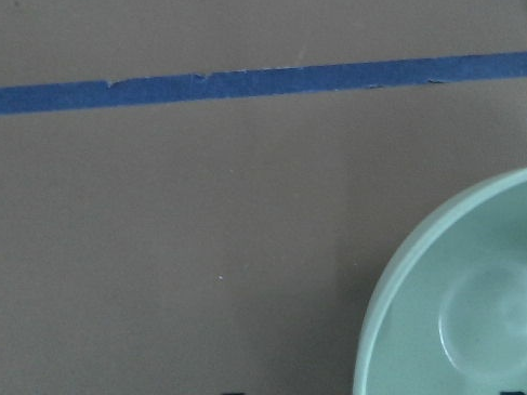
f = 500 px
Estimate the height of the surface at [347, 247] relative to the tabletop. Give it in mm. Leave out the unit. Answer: 0
